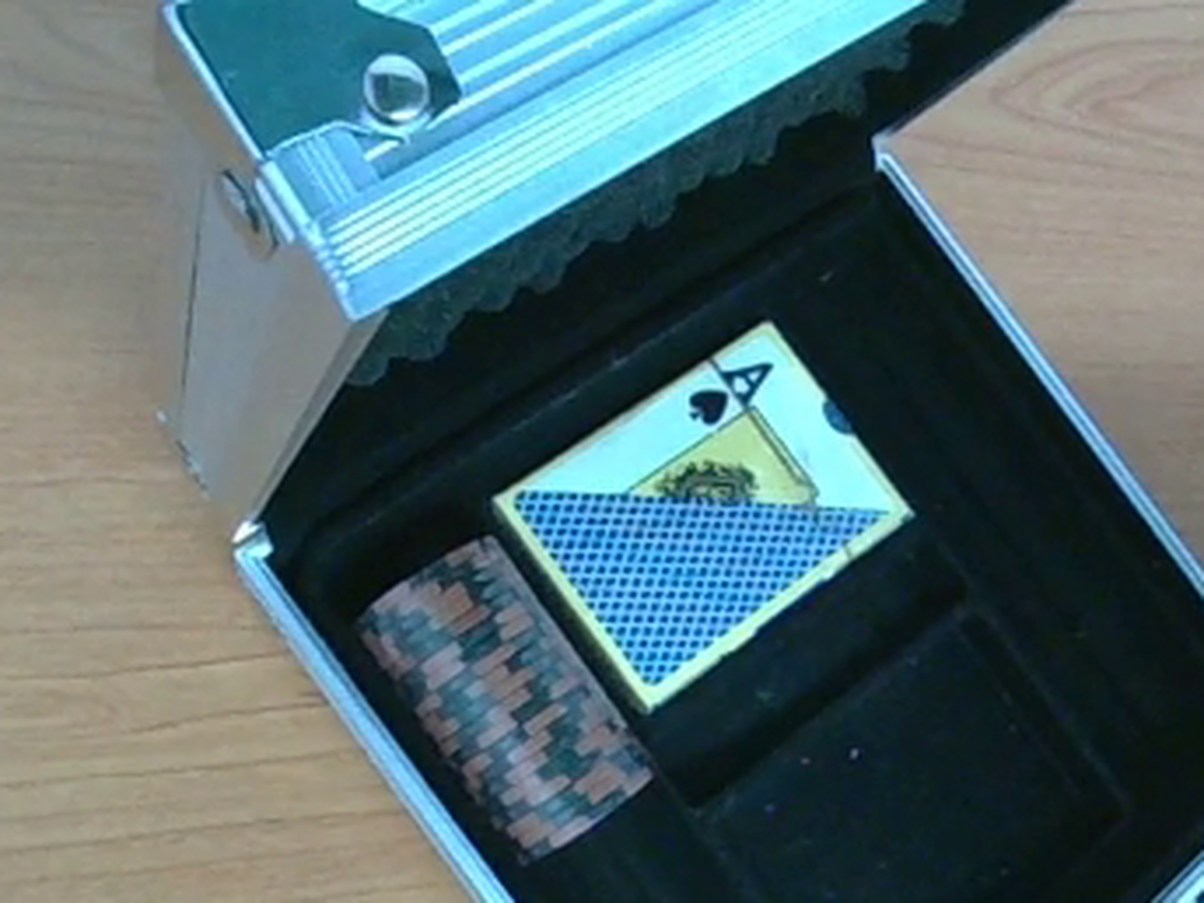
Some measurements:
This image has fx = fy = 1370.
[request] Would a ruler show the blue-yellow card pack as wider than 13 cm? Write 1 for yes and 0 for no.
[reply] 0
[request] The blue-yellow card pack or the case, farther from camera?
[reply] the blue-yellow card pack
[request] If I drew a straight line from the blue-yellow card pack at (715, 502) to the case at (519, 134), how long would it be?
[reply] about 23.0 cm
